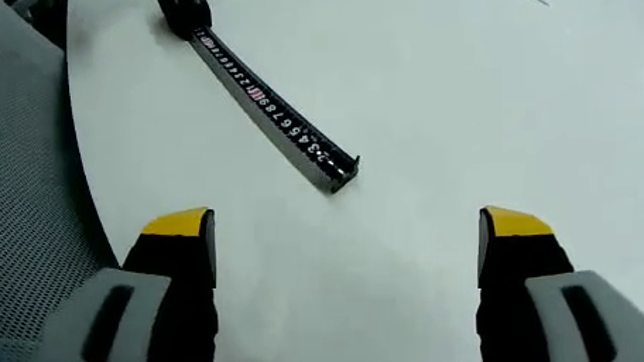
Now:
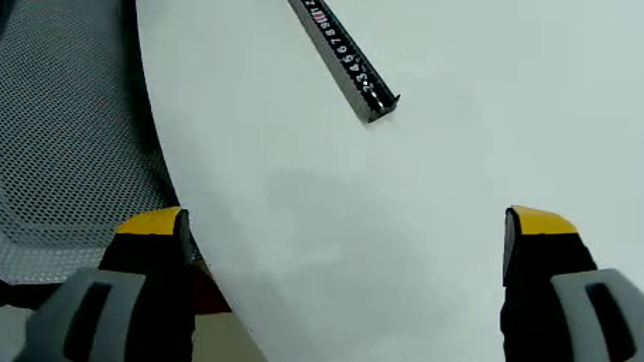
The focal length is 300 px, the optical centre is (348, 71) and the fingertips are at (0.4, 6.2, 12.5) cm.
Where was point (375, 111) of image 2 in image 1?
[336, 180]
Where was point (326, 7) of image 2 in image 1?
[262, 83]
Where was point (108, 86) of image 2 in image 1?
[50, 194]
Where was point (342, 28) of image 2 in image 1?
[282, 102]
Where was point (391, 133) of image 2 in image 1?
[357, 199]
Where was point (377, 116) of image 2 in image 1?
[340, 185]
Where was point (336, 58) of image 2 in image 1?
[282, 133]
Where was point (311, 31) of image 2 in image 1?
[250, 110]
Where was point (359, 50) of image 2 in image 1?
[305, 120]
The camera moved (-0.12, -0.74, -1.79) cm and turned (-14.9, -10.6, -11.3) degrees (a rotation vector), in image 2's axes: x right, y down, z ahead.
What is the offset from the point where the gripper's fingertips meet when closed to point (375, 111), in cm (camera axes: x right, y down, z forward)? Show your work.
Same point in image 1: (336, 180)
Lens distortion: too large to triangulate
Depth: about 21.1 cm
Right of the camera = (x - centre x) * depth / focal length = (375 - 348) * 21.1 / 300 = 1.9 cm
Down from the camera = (y - centre y) * depth / focal length = (111 - 71) * 21.1 / 300 = 2.8 cm
From the fingertips = (right, down, depth) - fingertips = (1.9, 2.8, 21.1) - (0.4, 6.2, 12.5) = (1.5, -3.4, 8.6) cm
Between the fingers? no
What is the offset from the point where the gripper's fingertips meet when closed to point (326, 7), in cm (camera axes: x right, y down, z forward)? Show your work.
Same point in image 1: (262, 83)
Lens distortion: too large to triangulate
Depth: about 26.4 cm
Right of the camera = (x - centre x) * depth / focal length = (326 - 348) * 26.4 / 300 = -1.9 cm
Down from the camera = (y - centre y) * depth / focal length = (7 - 71) * 26.4 / 300 = -5.6 cm
From the fingertips = (right, down, depth) - fingertips = (-1.9, -5.6, 26.4) - (0.4, 6.2, 12.5) = (-2.3, -11.8, 13.9) cm
Between the fingers? no
